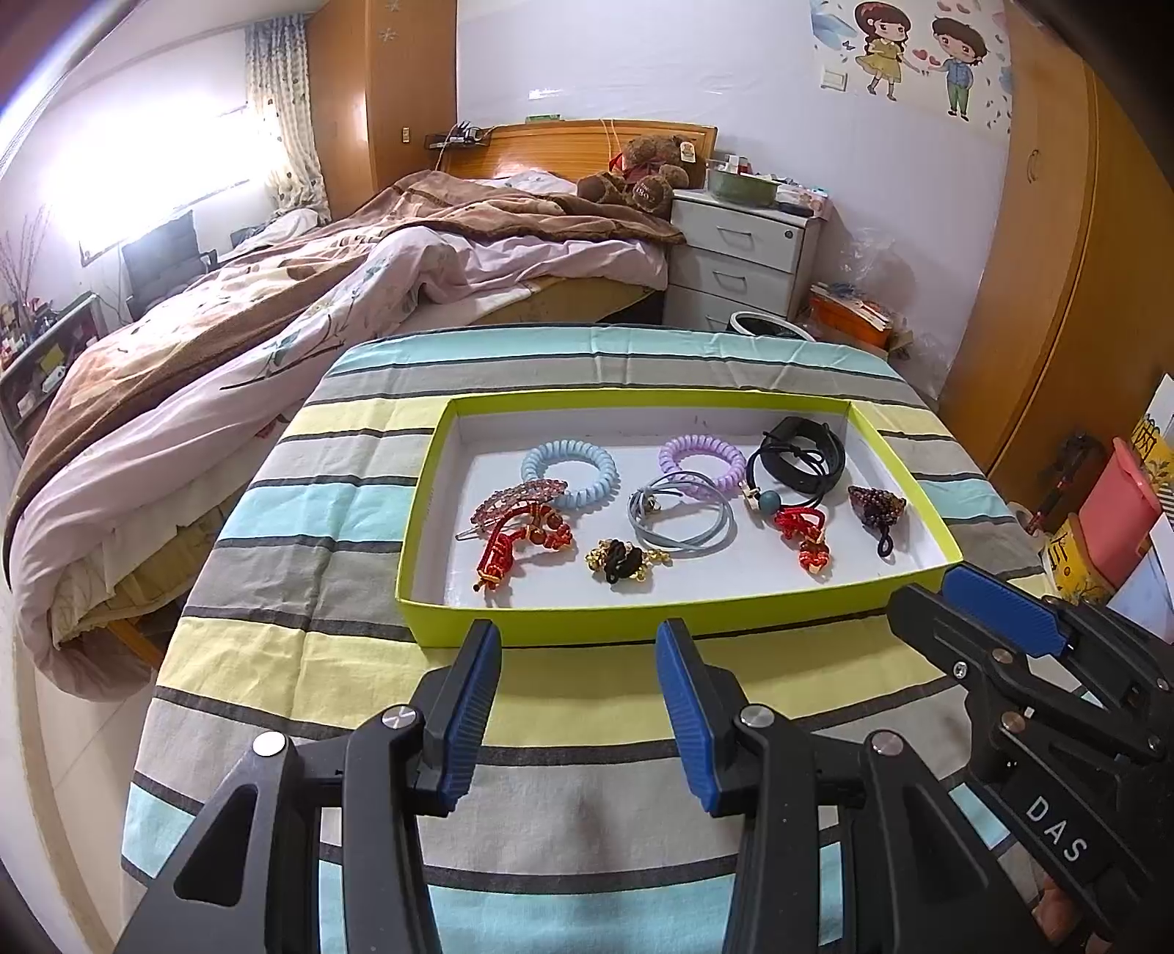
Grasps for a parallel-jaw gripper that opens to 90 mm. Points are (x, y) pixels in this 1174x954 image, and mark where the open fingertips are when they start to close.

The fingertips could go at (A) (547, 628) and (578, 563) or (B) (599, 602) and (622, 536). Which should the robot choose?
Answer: B

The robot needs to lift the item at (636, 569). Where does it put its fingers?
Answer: [[606, 600], [627, 539]]

